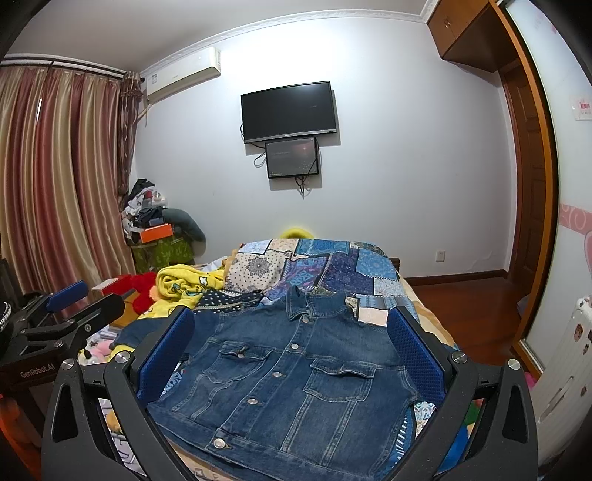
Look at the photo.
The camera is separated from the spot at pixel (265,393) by 12.8 inches.
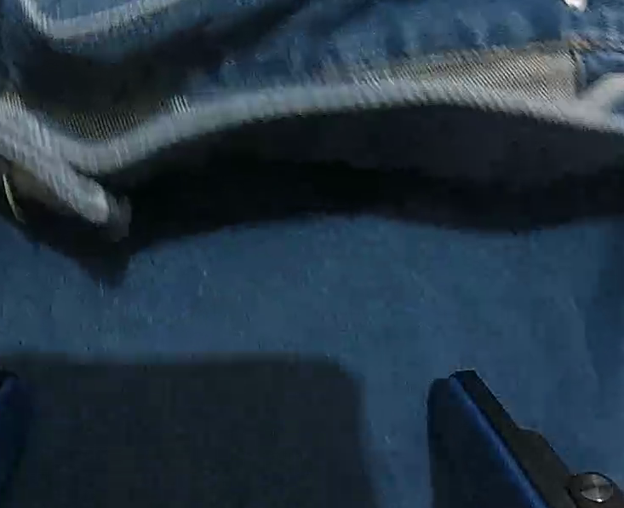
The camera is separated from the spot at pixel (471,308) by 5.0 inches.
